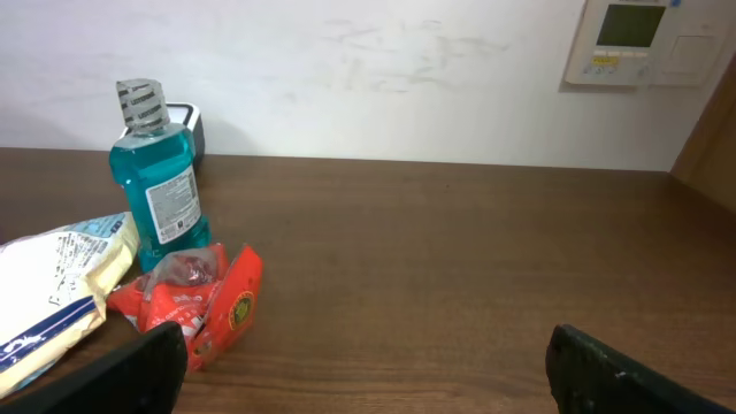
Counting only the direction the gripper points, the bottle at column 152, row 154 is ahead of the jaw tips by 9in.
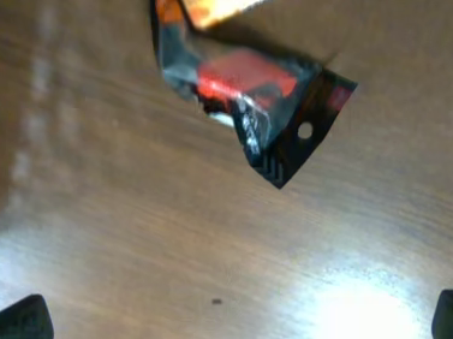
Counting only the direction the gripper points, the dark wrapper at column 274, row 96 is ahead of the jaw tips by 6in.
